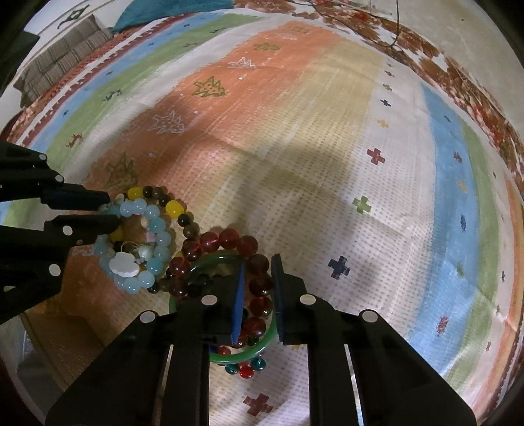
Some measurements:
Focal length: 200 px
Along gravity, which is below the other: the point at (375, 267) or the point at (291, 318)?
point at (375, 267)
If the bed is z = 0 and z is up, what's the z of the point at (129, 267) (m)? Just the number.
0.018
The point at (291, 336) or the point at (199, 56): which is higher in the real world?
point at (291, 336)
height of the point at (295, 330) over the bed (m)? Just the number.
0.058
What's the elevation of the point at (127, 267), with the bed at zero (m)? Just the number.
0.018
